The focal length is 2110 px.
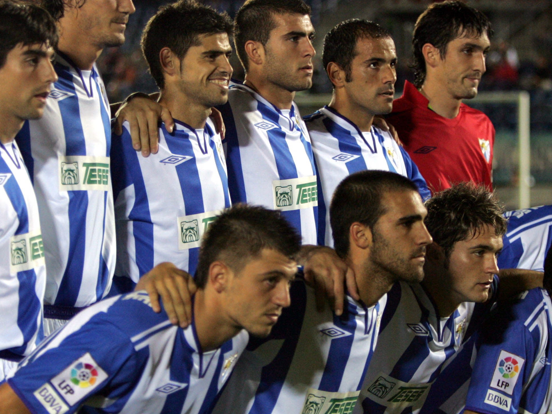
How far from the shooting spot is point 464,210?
6489 mm

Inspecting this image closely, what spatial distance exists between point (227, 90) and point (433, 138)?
1.95 metres

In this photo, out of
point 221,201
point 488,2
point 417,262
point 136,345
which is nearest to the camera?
point 136,345

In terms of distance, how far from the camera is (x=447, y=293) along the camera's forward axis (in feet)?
21.4

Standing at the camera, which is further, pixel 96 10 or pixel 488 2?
pixel 488 2

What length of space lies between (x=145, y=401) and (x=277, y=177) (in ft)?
7.70

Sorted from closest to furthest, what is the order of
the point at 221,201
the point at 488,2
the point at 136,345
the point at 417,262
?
the point at 136,345 → the point at 417,262 → the point at 221,201 → the point at 488,2

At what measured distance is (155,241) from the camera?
22.8ft

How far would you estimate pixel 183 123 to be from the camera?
7099mm

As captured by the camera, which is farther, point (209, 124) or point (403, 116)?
point (403, 116)

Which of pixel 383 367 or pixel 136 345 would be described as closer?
pixel 136 345

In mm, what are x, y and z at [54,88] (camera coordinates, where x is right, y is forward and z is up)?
(-684, 6526, 365)

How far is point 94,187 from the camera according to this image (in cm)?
649

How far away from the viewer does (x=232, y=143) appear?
7586 mm

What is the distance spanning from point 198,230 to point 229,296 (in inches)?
70.4

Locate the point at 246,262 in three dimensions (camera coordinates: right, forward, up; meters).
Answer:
(-0.07, 5.15, -0.13)

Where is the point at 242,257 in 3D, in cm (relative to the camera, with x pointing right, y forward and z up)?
(-8, 516, -12)

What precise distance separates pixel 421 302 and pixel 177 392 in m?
1.51

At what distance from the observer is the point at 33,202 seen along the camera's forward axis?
19.2 feet

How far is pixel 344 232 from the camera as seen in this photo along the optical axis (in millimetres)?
6105

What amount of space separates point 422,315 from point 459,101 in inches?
107

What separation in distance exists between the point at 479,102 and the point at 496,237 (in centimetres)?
3417

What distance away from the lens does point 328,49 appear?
8.05m
